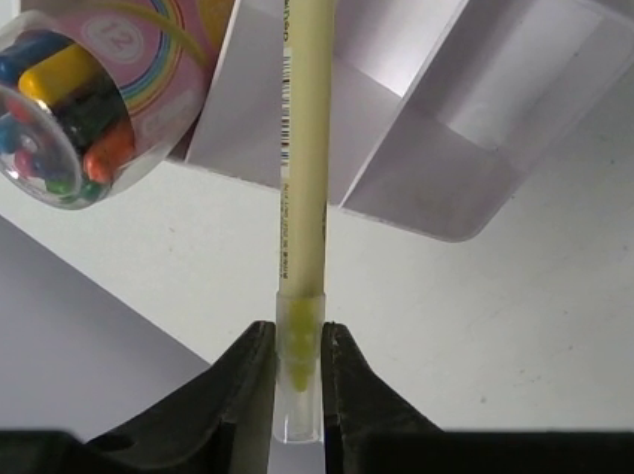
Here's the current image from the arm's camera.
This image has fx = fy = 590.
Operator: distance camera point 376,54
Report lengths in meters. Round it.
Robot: 0.26 m
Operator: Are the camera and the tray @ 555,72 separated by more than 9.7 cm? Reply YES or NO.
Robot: YES
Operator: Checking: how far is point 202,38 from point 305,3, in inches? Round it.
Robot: 2 in
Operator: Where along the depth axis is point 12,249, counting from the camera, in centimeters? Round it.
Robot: 49 cm
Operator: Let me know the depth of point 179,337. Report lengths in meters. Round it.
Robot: 0.47 m
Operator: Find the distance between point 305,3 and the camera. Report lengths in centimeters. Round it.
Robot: 13 cm
